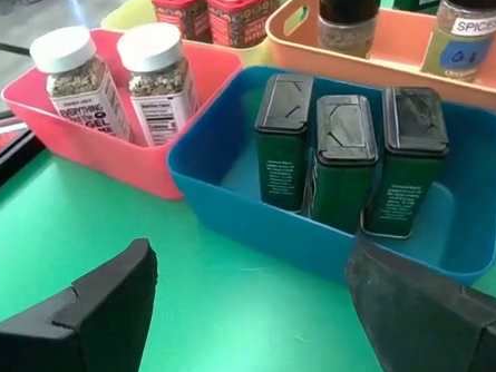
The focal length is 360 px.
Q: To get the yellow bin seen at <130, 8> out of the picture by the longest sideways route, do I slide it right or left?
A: Right
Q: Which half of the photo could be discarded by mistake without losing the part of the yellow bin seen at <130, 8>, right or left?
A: Right
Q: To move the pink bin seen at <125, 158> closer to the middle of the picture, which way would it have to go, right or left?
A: Right
